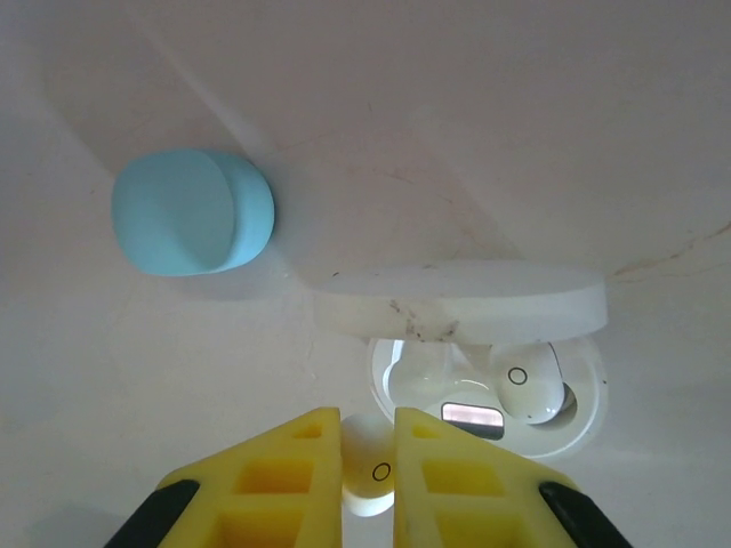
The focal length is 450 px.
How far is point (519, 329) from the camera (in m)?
0.070
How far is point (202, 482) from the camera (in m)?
0.064
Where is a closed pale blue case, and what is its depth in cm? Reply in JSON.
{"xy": [192, 211], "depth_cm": 13.7}
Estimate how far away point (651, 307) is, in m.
0.105
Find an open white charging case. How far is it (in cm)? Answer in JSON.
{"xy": [578, 417], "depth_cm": 10.0}
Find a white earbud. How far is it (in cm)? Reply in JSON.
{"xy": [368, 470], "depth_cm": 8.2}
